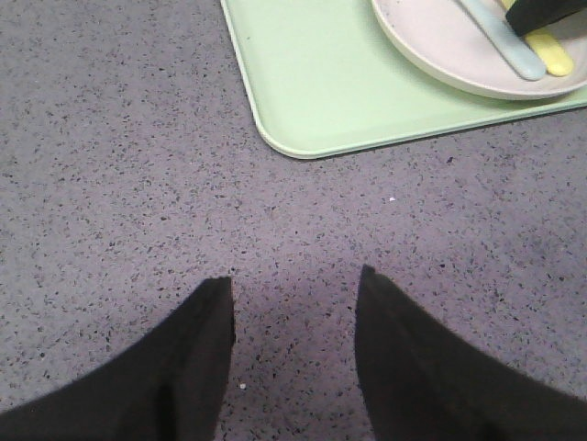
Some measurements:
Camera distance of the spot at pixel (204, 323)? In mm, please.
91
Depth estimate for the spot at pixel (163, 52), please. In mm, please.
330
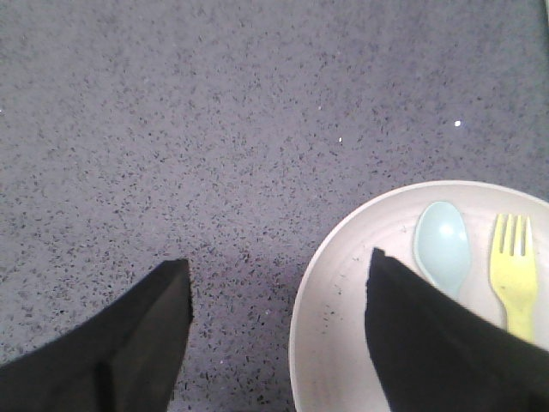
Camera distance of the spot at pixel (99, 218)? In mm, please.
285
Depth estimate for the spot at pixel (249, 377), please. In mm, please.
239
